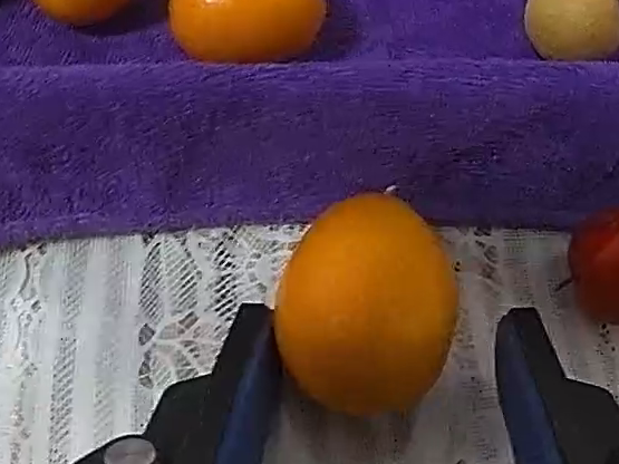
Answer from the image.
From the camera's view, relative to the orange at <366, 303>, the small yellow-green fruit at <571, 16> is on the right.
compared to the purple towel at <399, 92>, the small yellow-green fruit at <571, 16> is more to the right in this shot.
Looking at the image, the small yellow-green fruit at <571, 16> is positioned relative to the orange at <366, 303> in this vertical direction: up.
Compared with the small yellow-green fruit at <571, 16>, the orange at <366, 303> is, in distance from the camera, closer.
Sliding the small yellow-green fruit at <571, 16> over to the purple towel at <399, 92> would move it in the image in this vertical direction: down.
